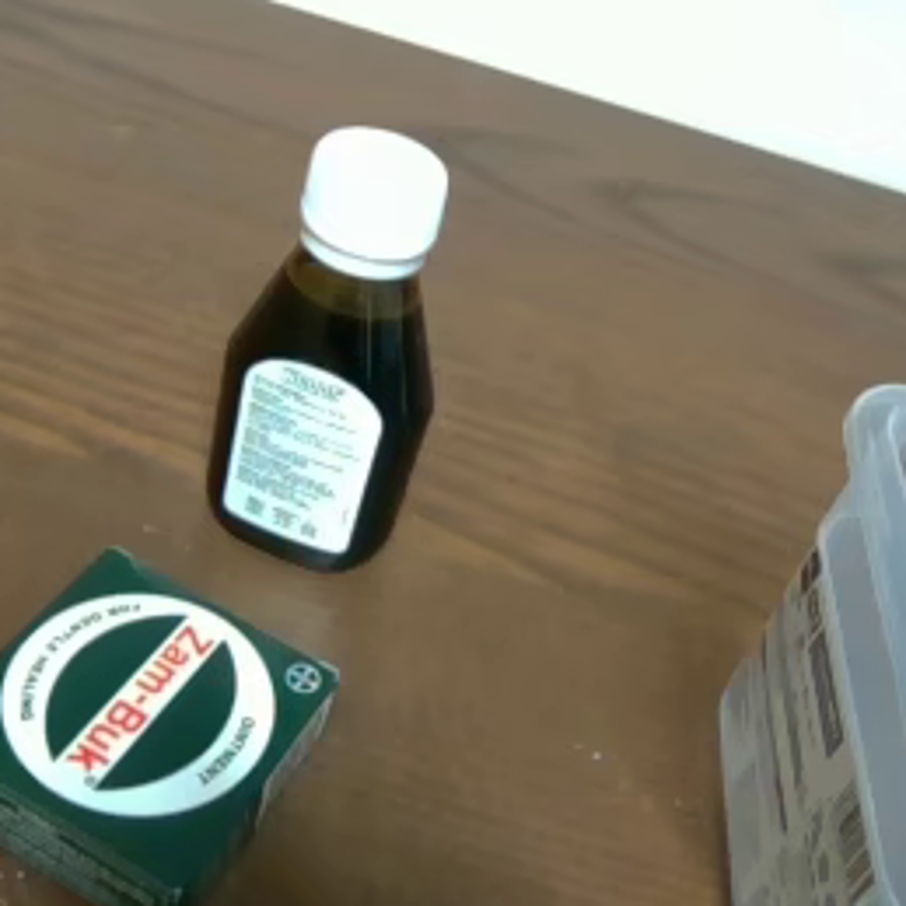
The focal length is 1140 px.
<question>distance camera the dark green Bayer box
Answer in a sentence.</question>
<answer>The camera is 22.9cm from the dark green Bayer box.</answer>
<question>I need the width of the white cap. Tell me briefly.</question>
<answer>Around 2.9cm across.</answer>
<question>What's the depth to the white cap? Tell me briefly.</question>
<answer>Around 24.1cm.</answer>
